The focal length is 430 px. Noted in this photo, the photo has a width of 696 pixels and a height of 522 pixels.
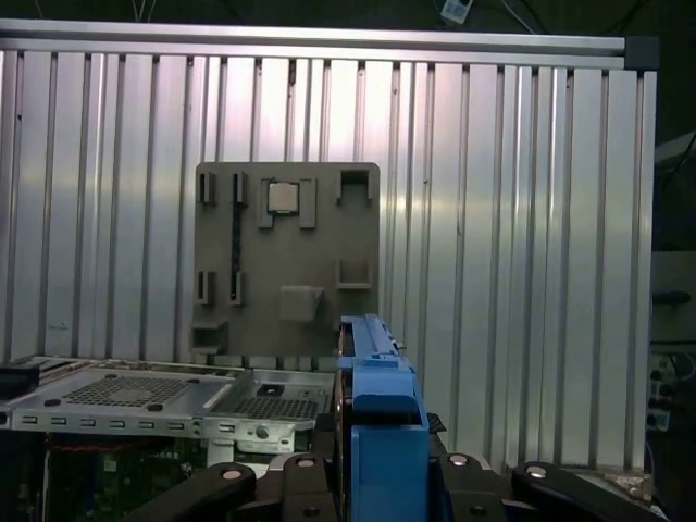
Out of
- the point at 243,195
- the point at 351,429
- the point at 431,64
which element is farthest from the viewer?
the point at 431,64

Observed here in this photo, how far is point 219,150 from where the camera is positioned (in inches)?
19.47

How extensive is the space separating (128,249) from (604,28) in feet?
5.05

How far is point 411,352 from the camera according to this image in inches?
19.19

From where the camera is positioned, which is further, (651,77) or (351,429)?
(651,77)

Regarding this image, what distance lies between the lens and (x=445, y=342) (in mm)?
487

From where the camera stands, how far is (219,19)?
1355 mm

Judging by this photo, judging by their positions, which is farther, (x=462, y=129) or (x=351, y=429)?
(x=462, y=129)

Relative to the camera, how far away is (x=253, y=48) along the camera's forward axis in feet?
1.63

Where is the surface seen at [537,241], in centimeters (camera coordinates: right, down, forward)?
(21.8, -2.9, 48.8)

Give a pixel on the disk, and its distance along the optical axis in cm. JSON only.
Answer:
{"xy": [375, 375], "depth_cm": 12.6}

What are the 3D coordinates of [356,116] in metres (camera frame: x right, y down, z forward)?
(0.011, -0.172, 0.493)

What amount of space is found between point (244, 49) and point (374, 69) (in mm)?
153

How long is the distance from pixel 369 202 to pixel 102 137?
0.32 meters

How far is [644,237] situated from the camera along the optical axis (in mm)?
485

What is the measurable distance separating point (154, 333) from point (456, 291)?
348mm

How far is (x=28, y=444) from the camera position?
1.552 ft

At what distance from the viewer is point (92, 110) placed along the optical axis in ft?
1.63
